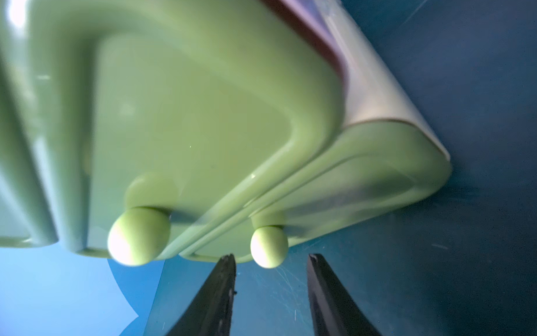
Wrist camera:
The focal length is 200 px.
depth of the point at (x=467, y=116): 9.2 centimeters.
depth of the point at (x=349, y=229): 12.3 centimeters.
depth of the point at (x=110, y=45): 3.7 centimeters.
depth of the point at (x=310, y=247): 14.3 centimeters.
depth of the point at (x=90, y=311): 47.5 centimeters.
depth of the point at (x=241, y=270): 20.2 centimeters.
